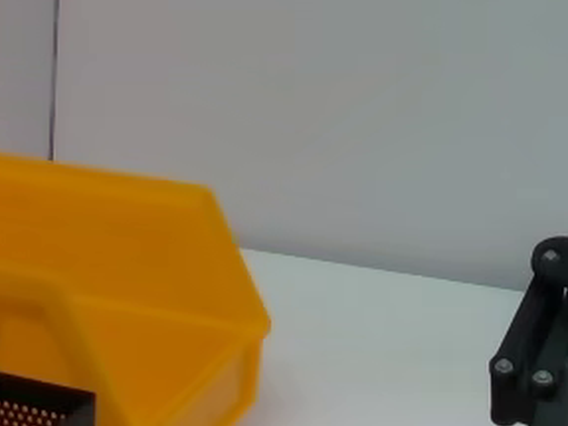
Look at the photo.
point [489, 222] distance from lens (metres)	0.826
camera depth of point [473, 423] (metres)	0.611
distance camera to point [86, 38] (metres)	0.860
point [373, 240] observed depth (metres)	0.849
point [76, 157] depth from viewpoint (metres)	0.885
